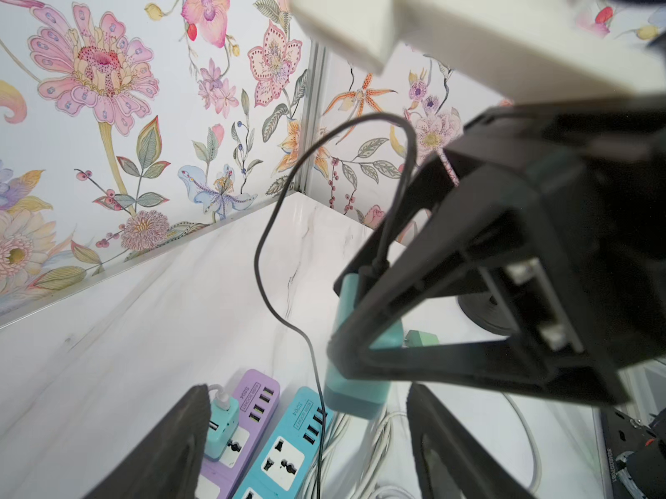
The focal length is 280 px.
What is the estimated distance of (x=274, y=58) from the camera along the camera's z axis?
0.602 m

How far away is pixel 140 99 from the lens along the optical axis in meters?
0.411

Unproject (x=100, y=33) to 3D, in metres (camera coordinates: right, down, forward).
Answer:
(-0.309, -0.269, 0.340)

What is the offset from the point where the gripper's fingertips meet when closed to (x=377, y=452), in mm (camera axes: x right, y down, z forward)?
(56, 163, 226)

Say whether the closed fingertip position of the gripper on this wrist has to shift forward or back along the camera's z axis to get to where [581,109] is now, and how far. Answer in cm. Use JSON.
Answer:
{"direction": "back", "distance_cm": 2.8}

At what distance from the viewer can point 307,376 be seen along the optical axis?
389mm

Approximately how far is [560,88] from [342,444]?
0.361 meters

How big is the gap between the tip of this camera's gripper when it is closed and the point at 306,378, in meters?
0.313

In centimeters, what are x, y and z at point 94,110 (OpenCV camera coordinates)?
(-34.0, -18.5, 36.7)

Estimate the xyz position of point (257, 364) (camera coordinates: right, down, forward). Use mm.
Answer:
(-105, 149, 384)

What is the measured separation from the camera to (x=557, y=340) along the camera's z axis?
71 millimetres

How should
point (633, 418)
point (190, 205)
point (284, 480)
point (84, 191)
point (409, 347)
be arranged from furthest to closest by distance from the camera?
point (190, 205) > point (633, 418) > point (84, 191) > point (284, 480) > point (409, 347)

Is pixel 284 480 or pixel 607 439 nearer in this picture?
pixel 284 480

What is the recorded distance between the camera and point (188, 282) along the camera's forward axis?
0.466 m

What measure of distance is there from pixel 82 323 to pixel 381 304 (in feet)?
1.562

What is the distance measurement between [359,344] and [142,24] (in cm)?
52.1

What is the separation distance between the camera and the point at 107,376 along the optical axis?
32.7cm

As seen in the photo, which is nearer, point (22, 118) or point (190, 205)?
point (22, 118)

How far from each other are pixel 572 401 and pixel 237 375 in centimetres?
36.7

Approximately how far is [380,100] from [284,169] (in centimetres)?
30.5

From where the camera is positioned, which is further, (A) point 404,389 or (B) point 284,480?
(A) point 404,389

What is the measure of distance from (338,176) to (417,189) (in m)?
0.714

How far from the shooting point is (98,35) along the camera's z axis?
1.109ft

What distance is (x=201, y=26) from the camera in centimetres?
44.3

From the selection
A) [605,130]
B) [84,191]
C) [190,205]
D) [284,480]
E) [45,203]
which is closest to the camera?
[605,130]

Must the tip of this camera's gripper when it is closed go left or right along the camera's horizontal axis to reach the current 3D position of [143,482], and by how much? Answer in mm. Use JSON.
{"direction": "left", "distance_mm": 32}

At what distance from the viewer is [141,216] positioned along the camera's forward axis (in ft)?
1.602
